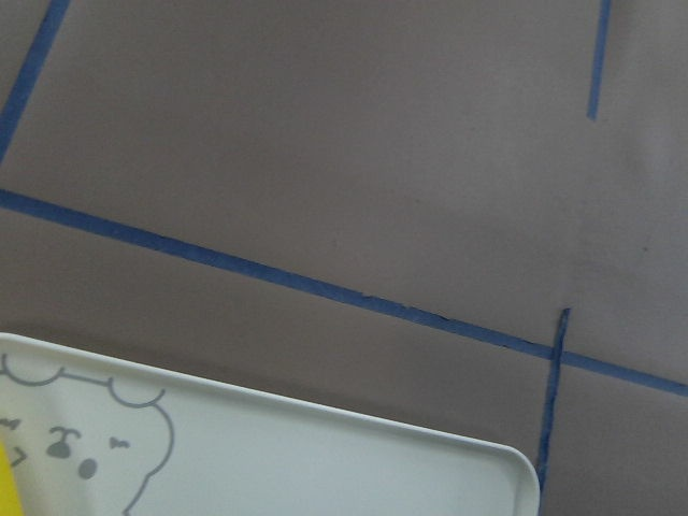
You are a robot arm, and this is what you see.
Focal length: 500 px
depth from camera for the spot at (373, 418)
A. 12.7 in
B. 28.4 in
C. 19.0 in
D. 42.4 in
A
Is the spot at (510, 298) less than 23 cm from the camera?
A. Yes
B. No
B
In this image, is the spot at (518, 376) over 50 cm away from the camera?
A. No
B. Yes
A
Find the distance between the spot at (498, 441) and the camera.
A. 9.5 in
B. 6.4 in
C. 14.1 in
C
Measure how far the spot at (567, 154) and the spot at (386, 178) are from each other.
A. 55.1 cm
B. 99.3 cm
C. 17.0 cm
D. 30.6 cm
C
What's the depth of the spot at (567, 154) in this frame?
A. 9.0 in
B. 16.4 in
B
